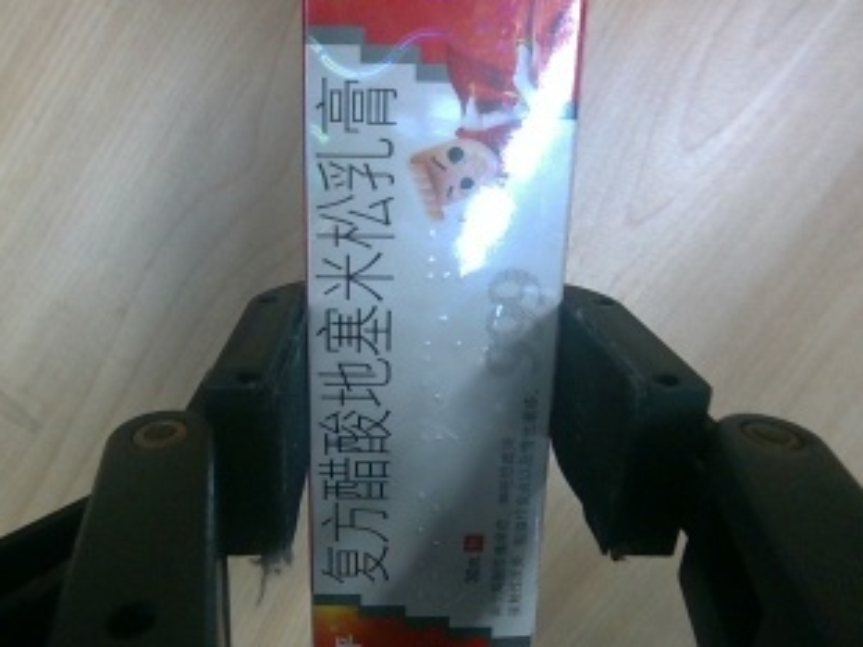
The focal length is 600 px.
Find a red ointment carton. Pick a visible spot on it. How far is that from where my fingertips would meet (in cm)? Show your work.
Where the fingertips would meet: pixel (425, 354), depth ≈ 11.4 cm
Red ointment carton: pixel (442, 56), depth ≈ 8.5 cm
Forward = object depth − fingertip depth = 8.5 − 11.4 = -2.9 cm
Right of the fingertips ≈ 0.0 cm
Down from the fingertips ≈ -4.4 cm
Total distance = √(forward² + right² + down²) = √((-2.9)² + 0.0² + (-4.4)²) = 5.3 cm
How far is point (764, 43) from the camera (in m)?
0.189
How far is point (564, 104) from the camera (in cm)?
8.7
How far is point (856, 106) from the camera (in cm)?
19.1
